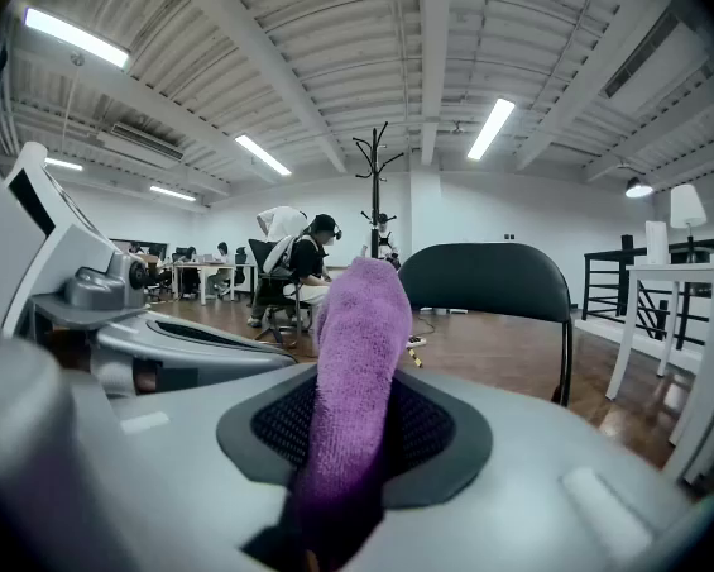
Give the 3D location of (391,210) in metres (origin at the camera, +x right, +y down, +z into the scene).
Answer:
(0.602, -1.320, 3.162)

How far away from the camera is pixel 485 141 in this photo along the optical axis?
1704 mm

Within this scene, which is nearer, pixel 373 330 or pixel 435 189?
pixel 373 330

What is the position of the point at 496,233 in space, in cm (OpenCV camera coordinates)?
(241.9, -87.2, 279.1)

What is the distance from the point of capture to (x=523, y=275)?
339 mm

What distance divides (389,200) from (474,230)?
1584 mm

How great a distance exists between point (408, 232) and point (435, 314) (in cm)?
145.0

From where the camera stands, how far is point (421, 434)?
0.214 feet

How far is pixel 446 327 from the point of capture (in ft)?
7.268

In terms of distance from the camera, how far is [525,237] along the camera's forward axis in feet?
8.680

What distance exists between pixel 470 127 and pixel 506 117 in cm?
107.0

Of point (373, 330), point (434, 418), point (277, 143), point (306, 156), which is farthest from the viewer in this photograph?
point (306, 156)

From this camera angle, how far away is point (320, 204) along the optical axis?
3.387 meters

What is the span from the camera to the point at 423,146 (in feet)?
7.747

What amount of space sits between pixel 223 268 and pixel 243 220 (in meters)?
1.179

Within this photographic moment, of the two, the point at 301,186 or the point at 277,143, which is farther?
the point at 301,186

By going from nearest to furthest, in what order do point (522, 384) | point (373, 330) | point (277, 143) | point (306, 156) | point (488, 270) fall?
1. point (373, 330)
2. point (488, 270)
3. point (522, 384)
4. point (277, 143)
5. point (306, 156)

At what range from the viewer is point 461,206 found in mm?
2896

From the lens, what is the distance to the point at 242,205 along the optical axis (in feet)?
12.479

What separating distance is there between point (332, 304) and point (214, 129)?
357.8 centimetres

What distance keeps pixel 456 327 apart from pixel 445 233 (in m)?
1.598

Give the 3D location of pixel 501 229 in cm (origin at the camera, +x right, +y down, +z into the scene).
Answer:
(251.5, -93.8, 275.6)

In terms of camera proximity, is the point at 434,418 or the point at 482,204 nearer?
the point at 434,418
